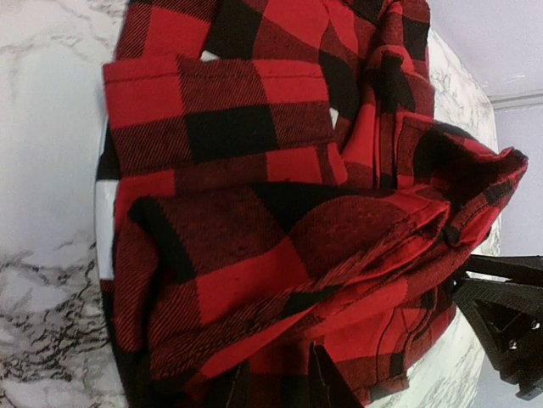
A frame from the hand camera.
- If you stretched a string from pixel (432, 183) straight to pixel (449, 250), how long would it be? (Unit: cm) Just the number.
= 6.1
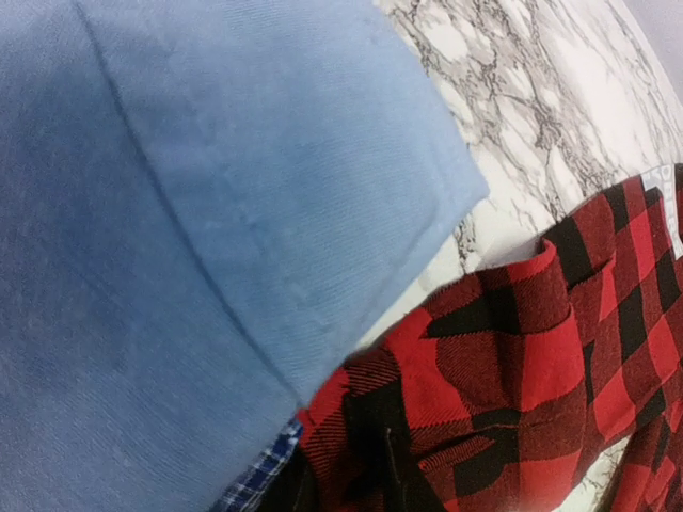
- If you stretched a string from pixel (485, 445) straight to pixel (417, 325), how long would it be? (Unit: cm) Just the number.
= 5.6
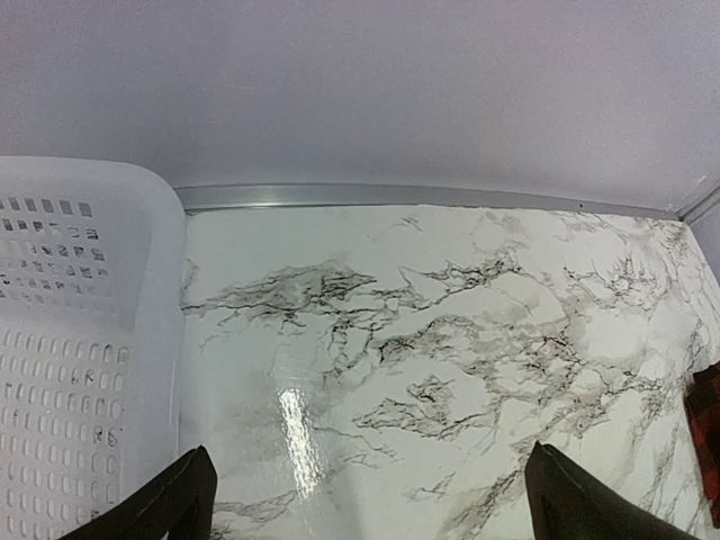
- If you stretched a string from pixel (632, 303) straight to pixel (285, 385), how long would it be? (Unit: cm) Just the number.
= 37.7
